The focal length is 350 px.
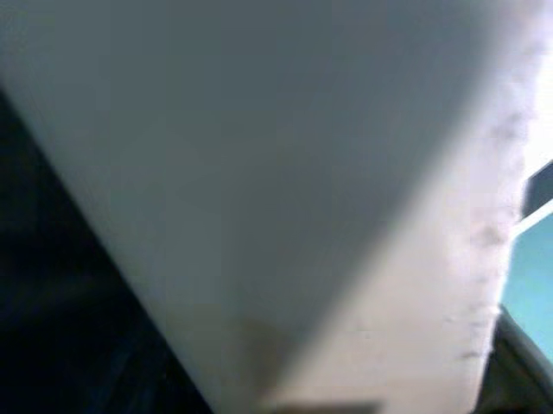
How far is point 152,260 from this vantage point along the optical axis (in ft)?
0.236

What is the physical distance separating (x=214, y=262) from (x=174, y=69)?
0.038 meters

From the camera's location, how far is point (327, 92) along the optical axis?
6.2 cm

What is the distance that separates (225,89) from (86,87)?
23 millimetres

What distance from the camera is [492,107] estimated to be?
5.6 centimetres

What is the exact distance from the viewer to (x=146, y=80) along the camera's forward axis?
0.059 meters

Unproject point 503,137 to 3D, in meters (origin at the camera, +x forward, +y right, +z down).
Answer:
(0.057, 0.037, -0.011)

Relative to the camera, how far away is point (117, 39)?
0.060m

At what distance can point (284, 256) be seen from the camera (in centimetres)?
6.9

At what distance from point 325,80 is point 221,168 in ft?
0.078

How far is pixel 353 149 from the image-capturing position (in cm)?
6.1

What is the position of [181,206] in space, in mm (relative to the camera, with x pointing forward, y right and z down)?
(66, -18, 1)

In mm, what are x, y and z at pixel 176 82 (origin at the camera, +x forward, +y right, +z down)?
(63, -18, -22)

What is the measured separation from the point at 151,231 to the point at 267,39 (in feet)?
0.137

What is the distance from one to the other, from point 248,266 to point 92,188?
3.3 cm

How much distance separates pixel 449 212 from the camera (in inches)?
2.49

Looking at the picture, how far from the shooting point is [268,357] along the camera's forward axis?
0.263 ft
